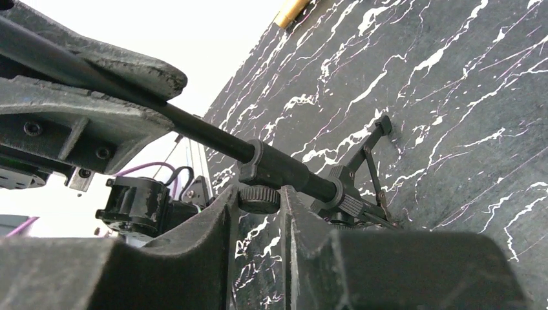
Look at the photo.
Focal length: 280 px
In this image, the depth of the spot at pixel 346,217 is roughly 19 centimetres.
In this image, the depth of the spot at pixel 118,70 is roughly 10 centimetres.
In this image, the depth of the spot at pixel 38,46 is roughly 9 centimetres.
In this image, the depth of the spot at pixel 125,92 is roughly 10 centimetres.
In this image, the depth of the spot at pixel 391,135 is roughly 27 centimetres.
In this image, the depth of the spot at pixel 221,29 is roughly 57 centimetres.
